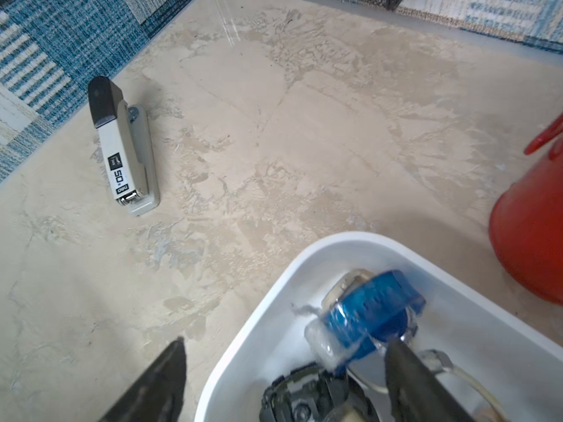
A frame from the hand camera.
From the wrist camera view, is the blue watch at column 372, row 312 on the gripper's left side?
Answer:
no
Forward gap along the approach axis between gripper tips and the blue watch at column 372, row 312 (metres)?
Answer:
It's 0.044 m.
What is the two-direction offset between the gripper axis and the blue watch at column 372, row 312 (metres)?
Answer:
Move the gripper 0.043 m right and 0.025 m down.
